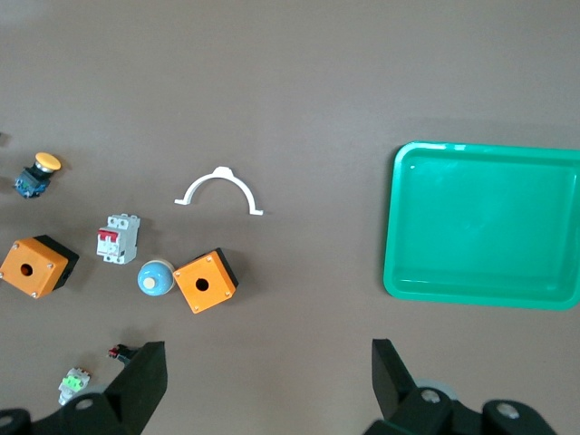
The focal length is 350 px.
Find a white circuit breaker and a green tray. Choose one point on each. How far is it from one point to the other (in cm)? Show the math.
White circuit breaker: at (118, 237), depth: about 56.1 cm
Green tray: at (484, 221), depth: about 59.5 cm
Gap in the image plane: about 60.8 cm
Depth gap = 59.5 - 56.1 = 3.4 cm
Straight-line distance = sqrt(gap in the image plane^2 + depth gap^2) = sqrt(60.8^2 + 3.4^2) = 60.9 cm
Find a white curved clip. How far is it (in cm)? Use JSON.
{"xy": [224, 172], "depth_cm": 59.3}
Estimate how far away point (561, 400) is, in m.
0.629
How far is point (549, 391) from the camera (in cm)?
62.8
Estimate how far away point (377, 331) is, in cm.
63.1
